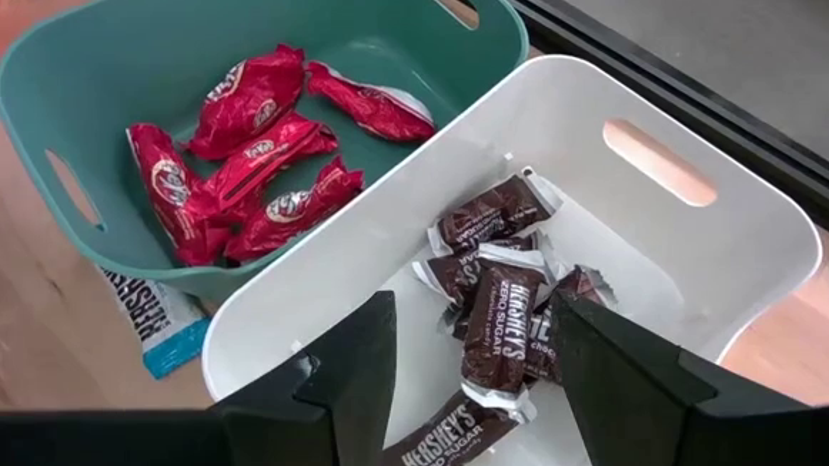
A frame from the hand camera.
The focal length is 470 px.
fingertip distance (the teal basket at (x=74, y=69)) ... 0.229 meters.
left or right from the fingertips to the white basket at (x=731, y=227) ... Right.
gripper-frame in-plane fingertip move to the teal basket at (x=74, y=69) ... 0.180 meters left; 0.054 meters up.
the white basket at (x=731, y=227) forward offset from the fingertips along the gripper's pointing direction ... 0.088 meters.
